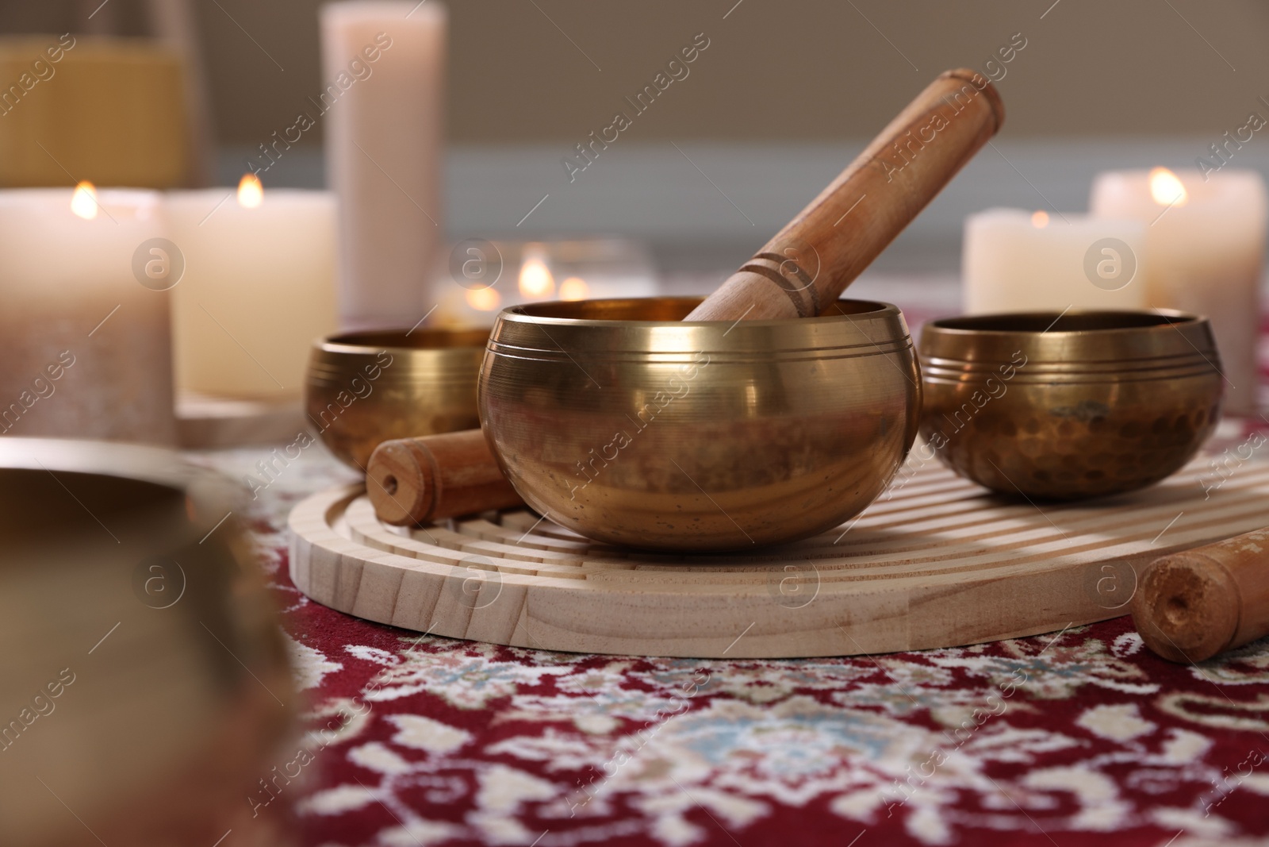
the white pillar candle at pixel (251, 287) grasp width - 67 mm
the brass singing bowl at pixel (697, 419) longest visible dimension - 117 mm
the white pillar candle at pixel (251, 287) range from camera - 899 mm
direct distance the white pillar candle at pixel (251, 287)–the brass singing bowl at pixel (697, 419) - 394 mm
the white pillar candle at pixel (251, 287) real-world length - 95 mm
